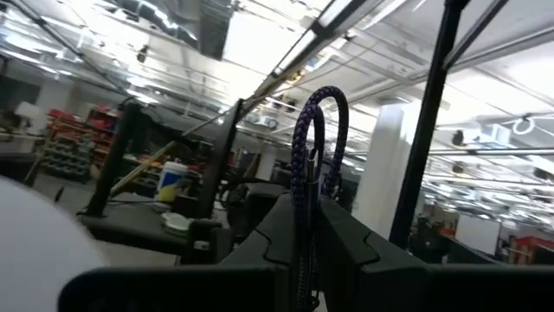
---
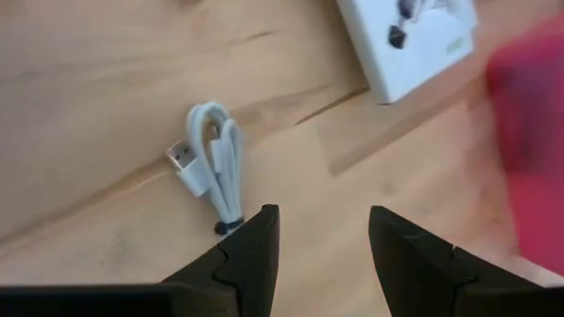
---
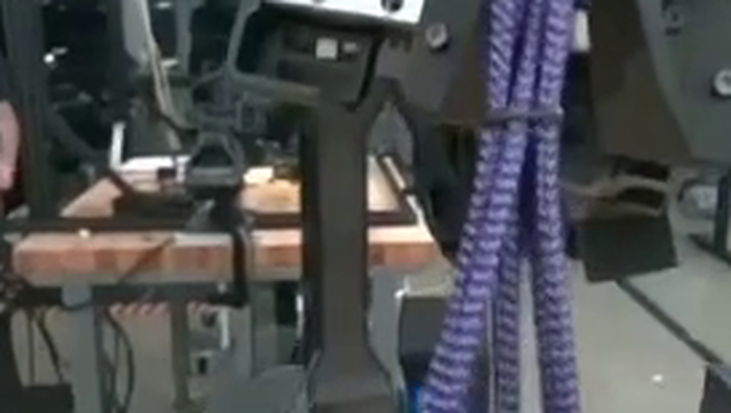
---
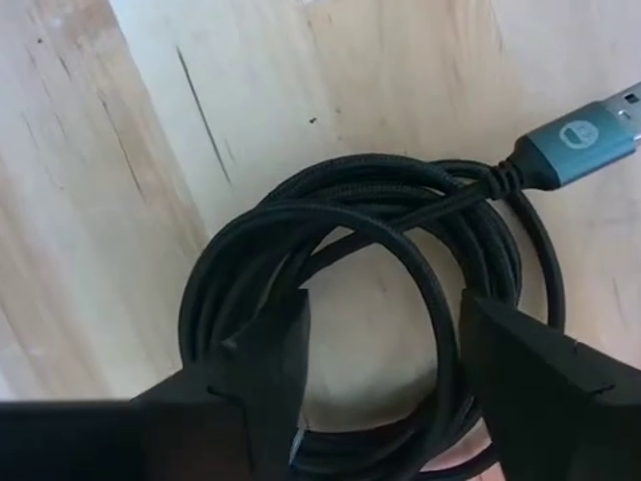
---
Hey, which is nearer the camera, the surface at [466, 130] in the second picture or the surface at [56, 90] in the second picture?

the surface at [56, 90] in the second picture

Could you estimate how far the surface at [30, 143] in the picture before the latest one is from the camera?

1.82 m

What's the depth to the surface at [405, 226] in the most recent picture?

0.10 m

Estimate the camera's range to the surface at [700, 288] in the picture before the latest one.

4.20 m

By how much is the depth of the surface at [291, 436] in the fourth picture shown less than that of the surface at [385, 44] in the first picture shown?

2.83 m

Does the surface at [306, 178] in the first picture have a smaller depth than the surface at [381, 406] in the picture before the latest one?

yes

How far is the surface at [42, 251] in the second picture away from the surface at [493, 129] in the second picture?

0.36 m

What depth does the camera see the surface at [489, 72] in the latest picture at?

0.10 m

